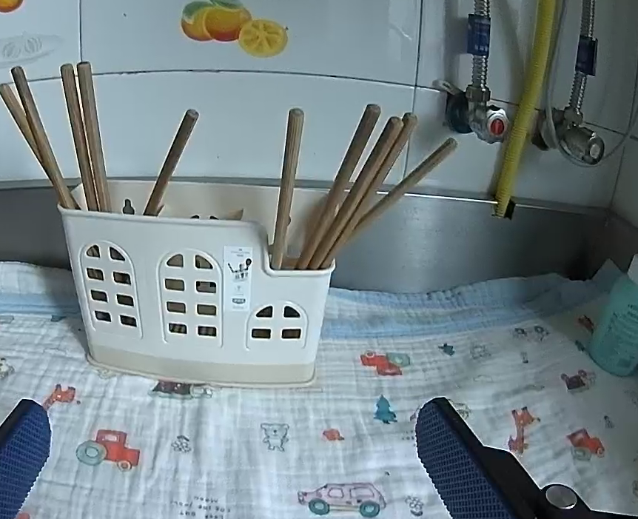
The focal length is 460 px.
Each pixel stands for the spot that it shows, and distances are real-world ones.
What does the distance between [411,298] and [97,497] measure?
1.230 feet

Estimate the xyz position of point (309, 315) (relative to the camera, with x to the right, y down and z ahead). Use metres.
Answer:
(-0.006, 0.040, 0.328)

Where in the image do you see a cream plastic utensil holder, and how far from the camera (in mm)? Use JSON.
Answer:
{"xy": [198, 302], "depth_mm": 308}

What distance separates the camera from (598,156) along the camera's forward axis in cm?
41.1

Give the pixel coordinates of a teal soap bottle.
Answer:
(631, 309)

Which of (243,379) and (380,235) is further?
(380,235)

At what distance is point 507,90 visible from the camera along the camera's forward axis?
45.2 cm

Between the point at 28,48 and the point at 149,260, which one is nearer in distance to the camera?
the point at 149,260

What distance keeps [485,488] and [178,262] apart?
0.25 metres

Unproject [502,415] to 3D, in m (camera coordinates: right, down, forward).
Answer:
(0.158, 0.126, 0.344)

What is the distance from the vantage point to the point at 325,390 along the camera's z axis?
356 mm

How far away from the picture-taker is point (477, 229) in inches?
19.45

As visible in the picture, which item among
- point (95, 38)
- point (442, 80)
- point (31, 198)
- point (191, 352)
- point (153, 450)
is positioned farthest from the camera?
point (442, 80)

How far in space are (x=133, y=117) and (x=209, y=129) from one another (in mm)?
77

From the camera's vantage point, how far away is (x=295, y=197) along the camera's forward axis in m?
0.34

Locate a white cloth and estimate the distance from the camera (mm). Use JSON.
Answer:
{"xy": [232, 513], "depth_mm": 243}

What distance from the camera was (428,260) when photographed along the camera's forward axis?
500 millimetres

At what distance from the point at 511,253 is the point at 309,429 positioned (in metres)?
0.34

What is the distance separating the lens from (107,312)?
316mm

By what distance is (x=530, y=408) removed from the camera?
1.163ft
